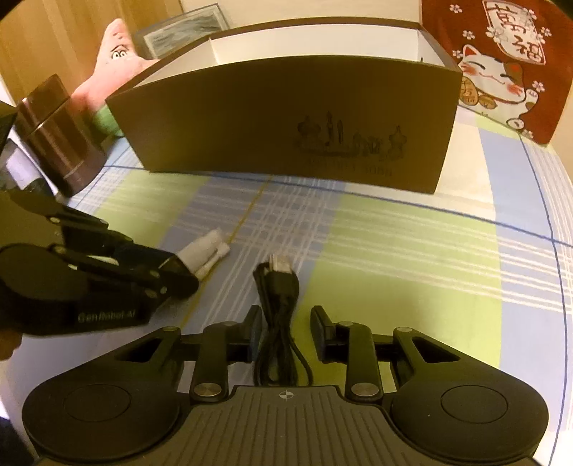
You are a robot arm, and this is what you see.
From where the picture was taken, the spot at 85,82 is about 32 cm away.
From where the picture was taken, the spot at 148,134 is about 25 cm away.
The depth of the spot at 409,232 is 20 cm.
The spot at 410,283 is at a depth of 17 cm.
Seen from the camera, the spot at 332,104 lies at a depth of 17 cm.
Given the spot at 332,431 and the spot at 269,202, the farther one from the lens is the spot at 269,202.
